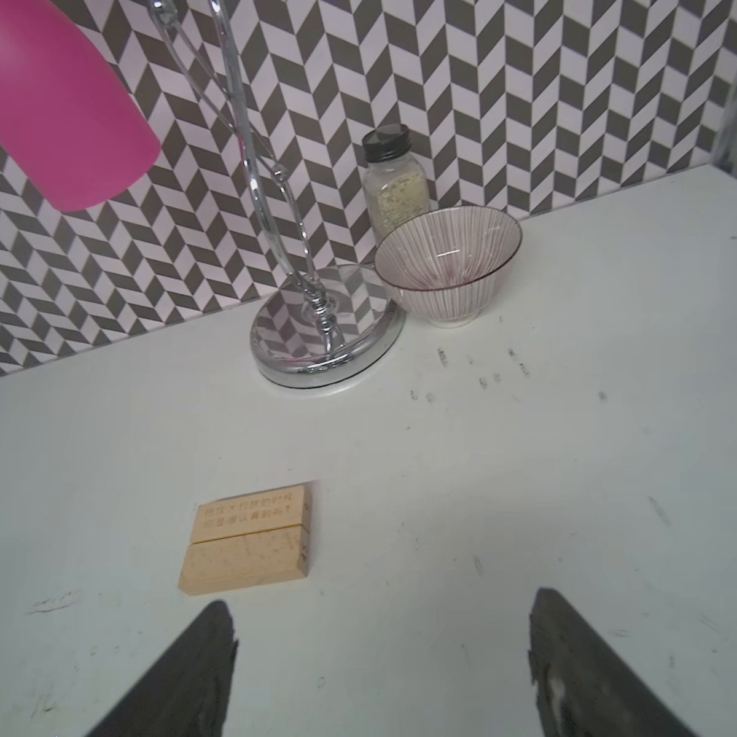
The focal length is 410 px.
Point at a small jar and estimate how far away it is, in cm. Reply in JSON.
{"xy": [395, 185], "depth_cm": 35.8}
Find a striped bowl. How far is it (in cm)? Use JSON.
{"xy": [448, 268], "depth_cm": 36.9}
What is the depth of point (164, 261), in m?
0.457
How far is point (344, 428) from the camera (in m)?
0.304
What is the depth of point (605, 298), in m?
0.328
